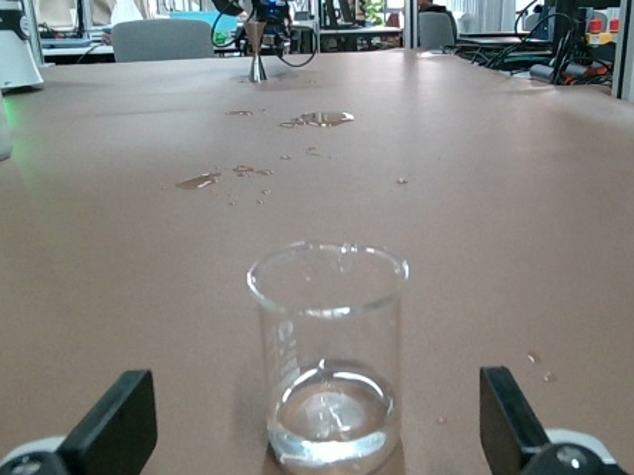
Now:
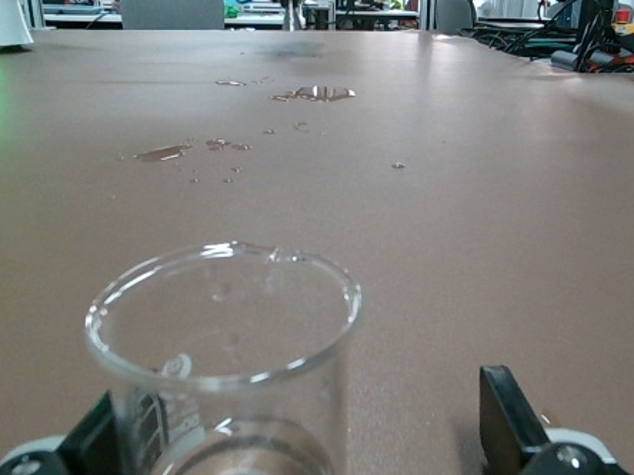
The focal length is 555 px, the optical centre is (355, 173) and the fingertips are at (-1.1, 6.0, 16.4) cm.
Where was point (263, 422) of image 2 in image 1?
[342, 363]
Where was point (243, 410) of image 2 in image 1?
[330, 348]
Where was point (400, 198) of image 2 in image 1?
[407, 209]
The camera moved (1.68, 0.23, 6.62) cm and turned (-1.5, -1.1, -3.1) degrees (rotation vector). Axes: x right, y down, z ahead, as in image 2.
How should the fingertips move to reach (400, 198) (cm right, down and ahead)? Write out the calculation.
Match in image 1: (407, 209)
Lens distortion: small
Corrected for the turn = (407, 209) rotated by (1.5, 1.1, 3.1) degrees = (416, 198)
Disparity in x = 416 - 400 = 16 px
Pixels from centre = 416 - 355 = 61 px
Depth = (focal length × move right - pixels from centre × move ahead) / disparity = (555 × 1.68 - 61 × 6.62) / 16 = (932.4 - 403.82) / 16 = 528.58 / 16 = 33.0 cm
Right of the camera = (x - centre x) × depth / focal length = (400 - 355) × 33.0 / 555 = 2.7 cm
Down from the camera = (y - centre y) × depth / focal length = (198 - 173) × 33.0 / 555 = 1.5 cm
From the fingertips = (right, down, depth) - fingertips = (2.7, 1.5, 33.0) - (-1.1, 6.0, 16.4) = (3.8, -4.5, 16.6) cm
Would closing now pinch that exact spot? no
